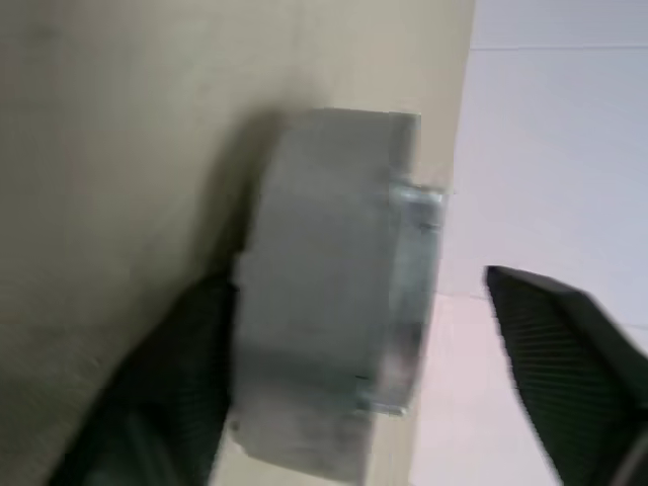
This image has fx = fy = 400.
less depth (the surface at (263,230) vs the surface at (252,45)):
surface at (263,230)
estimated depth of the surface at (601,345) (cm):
6.3
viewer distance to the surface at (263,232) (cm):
7.2
